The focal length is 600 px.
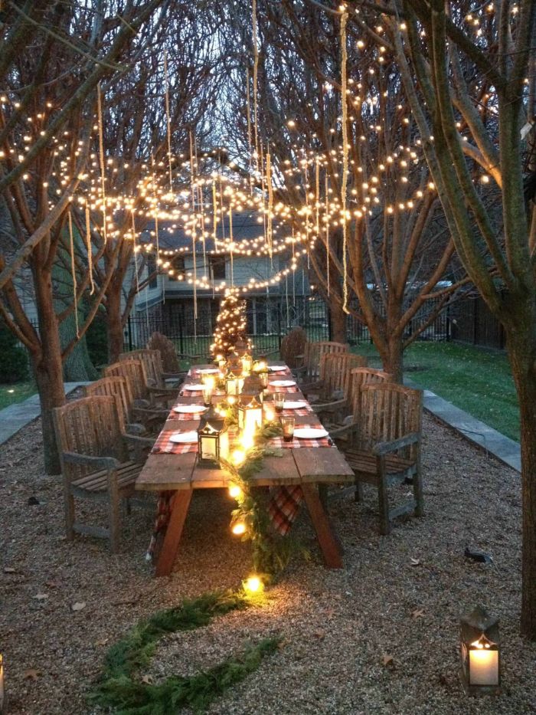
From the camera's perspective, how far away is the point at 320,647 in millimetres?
3227

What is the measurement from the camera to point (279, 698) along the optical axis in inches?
111

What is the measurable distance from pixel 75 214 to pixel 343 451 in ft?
19.1

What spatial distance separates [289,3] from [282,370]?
4939 mm

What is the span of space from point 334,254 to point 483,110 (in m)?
2.84

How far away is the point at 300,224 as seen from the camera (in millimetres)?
8711

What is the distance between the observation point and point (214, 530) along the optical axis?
5047mm

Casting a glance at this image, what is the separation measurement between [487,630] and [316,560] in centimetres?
176

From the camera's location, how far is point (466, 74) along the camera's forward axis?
6309 millimetres

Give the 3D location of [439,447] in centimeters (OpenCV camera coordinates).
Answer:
(213, 111, 748)

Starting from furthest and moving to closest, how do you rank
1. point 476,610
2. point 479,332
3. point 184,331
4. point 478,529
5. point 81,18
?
point 184,331, point 479,332, point 81,18, point 478,529, point 476,610

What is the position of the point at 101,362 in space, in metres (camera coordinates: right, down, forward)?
(-4.39, 0.14, 15.95)

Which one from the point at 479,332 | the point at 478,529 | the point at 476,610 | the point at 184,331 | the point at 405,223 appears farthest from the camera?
the point at 184,331

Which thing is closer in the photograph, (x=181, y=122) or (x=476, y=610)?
(x=476, y=610)

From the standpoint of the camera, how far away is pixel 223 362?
28.6 feet

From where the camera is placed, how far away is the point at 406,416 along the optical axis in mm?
5184

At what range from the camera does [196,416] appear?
5734mm

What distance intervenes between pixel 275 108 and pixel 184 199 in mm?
6460

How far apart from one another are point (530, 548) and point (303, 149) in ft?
23.5

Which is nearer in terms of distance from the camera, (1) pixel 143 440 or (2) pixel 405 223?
(1) pixel 143 440

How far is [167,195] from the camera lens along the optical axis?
10.5 m

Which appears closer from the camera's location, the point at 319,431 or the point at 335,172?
the point at 319,431

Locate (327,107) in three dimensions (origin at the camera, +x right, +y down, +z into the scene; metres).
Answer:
(0.76, -3.21, 7.77)
